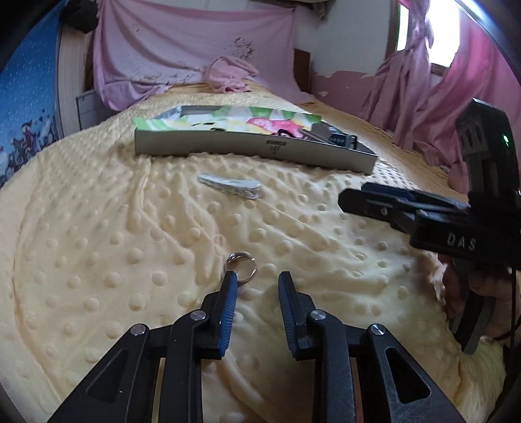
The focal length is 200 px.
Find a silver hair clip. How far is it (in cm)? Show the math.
Position in the image: (230, 189)
Edge pixels: (200, 182), (259, 190)
Span in the image = sqrt((259 - 200)**2 + (190 - 182)**2) = 60 px
True span ~ 5.4 cm
Depth = focal length * true span / span in the image = 200 * 5.4 / 60 = 18.0 cm
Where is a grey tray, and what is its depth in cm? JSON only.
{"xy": [254, 148], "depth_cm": 22.9}
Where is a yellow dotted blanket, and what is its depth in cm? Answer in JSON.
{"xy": [98, 244], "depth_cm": 10.4}
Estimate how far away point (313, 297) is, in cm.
11.4
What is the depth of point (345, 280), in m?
0.123
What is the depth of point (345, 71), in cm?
110.1
